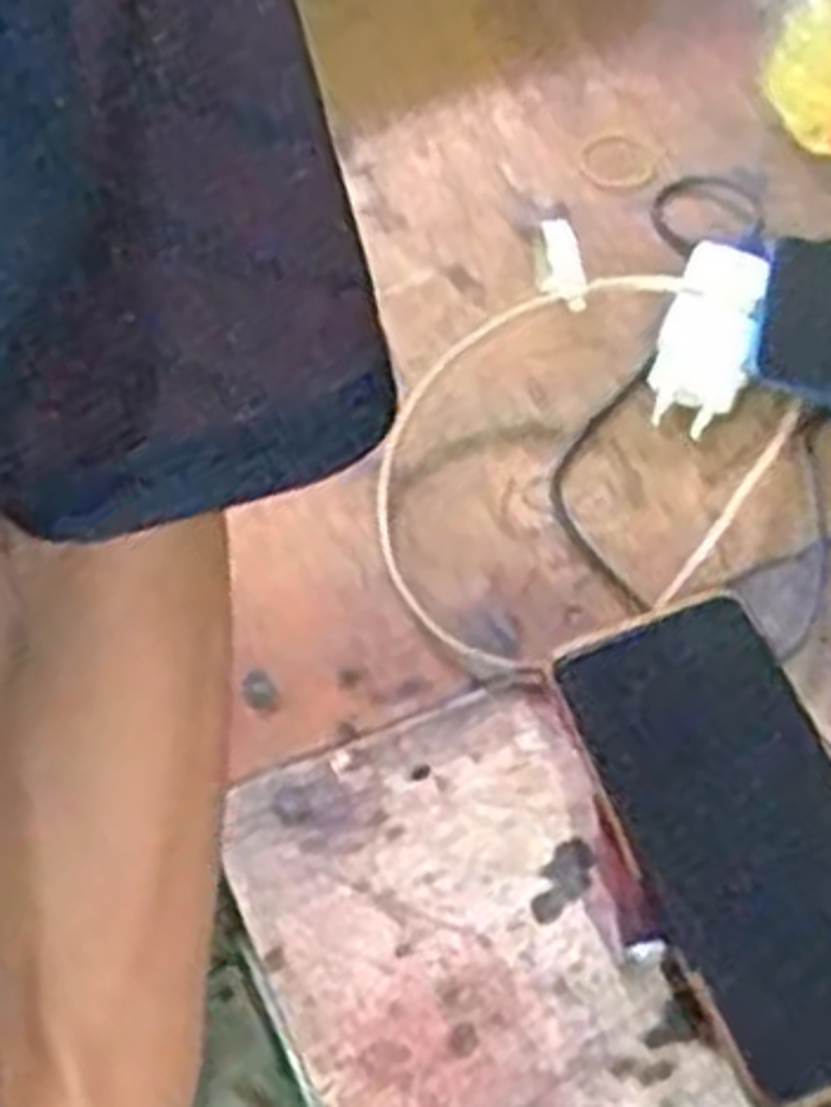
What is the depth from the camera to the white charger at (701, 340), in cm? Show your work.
Edge pixels: (754, 253), (691, 438)
True size parallel to the image plane ≈ 8.3 cm
Size in the image = √((754 - 691)² + (438 - 253)²) = 195 px
Focal length ≈ 1620 px
Depth = focal length · true size / size in the image = 1620 · 8.3 / 195 = 69.0 cm
